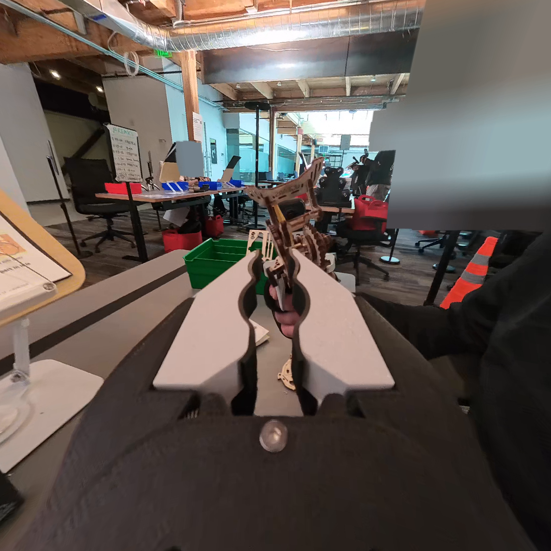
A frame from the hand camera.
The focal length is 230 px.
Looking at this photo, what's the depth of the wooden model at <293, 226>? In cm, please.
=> 17.2 cm
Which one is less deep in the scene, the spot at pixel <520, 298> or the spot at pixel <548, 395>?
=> the spot at pixel <548, 395>
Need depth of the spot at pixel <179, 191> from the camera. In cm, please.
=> 283.0 cm
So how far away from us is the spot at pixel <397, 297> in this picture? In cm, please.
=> 210.8 cm
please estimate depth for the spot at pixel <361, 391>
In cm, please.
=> 6.2 cm
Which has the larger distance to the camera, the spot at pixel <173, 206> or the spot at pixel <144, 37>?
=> the spot at pixel <144, 37>
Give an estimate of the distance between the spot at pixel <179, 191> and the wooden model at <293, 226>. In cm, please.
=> 307.5 cm
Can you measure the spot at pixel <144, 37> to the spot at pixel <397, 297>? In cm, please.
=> 477.4 cm
